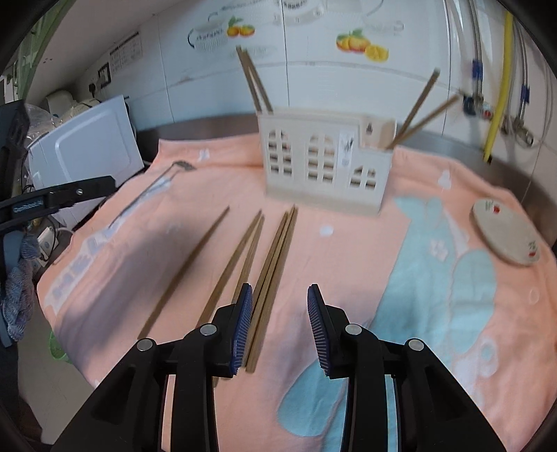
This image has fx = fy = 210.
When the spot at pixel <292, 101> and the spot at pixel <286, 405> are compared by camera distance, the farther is the spot at pixel <292, 101>.
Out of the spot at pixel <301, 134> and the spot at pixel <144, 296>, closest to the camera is the spot at pixel <144, 296>.
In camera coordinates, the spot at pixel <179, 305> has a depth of 21.3 cm.
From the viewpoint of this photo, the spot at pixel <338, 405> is 13.2 cm away.
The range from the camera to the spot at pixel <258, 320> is 19.8 cm.
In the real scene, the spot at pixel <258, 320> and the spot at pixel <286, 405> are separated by 8.8 cm, point to point.
